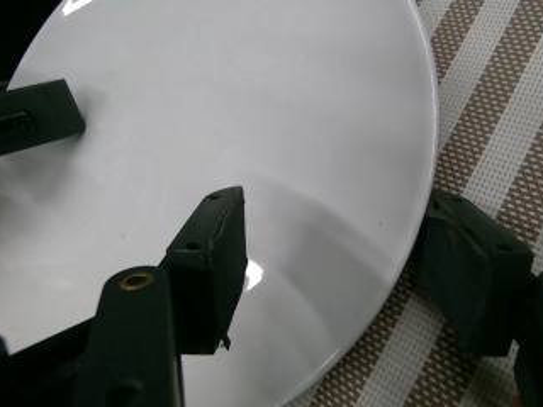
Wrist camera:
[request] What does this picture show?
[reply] A close view of a shiny white plate on a brown and white striped woven surface, with dark gripper fingers around its edge.
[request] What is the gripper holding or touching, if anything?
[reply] It seems to be gripping the plate's edge.
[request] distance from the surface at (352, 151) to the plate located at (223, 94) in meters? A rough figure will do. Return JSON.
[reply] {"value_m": 0.08}
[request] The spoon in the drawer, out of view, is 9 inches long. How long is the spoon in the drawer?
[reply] 9 inches
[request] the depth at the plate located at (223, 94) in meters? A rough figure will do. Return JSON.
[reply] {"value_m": 0.15}
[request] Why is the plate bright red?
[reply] The plate isn't red; it is white.
